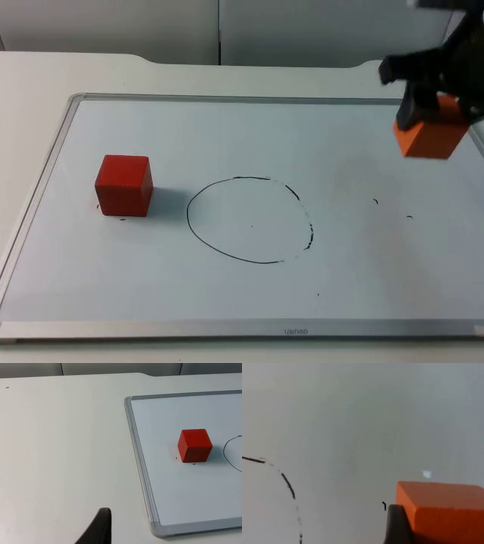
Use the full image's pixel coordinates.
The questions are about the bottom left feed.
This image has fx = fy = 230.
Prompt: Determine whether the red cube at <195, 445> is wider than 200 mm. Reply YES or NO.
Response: NO.

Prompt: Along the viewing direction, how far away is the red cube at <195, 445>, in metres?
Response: 0.447

